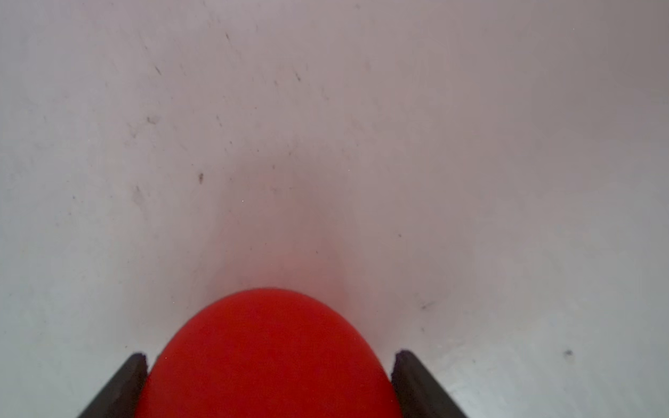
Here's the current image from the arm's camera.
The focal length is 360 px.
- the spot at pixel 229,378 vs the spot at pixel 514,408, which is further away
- Of the two, the spot at pixel 229,378 and the spot at pixel 514,408, the farther is the spot at pixel 514,408.
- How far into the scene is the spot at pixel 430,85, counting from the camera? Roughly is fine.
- Along the camera's viewing axis, the spot at pixel 430,85 is 14 cm out.
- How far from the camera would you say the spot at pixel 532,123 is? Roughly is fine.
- From the viewpoint of this photo, the spot at pixel 532,123 is 14 cm away.
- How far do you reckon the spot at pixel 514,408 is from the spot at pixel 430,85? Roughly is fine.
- The actual distance between the spot at pixel 514,408 and the spot at pixel 430,85 is close to 11 cm.
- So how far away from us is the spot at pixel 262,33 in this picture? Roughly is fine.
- The distance from the camera to the spot at pixel 262,33 is 13 cm.
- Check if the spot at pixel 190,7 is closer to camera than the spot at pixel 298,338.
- No
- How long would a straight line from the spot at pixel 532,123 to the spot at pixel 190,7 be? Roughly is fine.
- The estimated distance from the spot at pixel 190,7 to the spot at pixel 532,123 is 13 cm.
